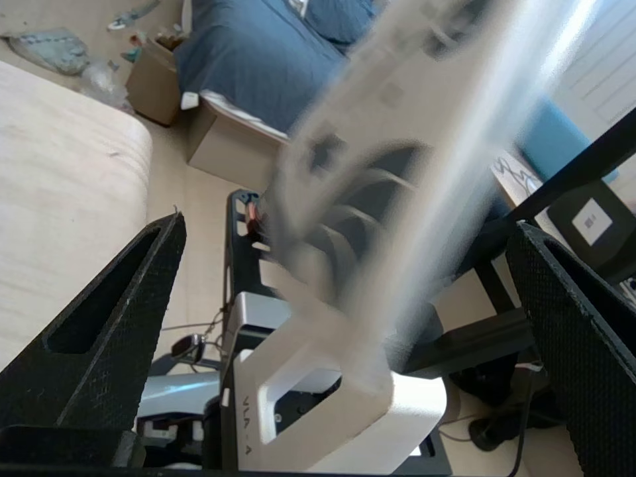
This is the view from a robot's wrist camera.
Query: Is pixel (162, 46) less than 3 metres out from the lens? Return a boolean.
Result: true
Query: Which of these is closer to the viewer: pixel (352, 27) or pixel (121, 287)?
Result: pixel (121, 287)
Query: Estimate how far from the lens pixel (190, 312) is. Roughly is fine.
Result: approximately 1.3 metres
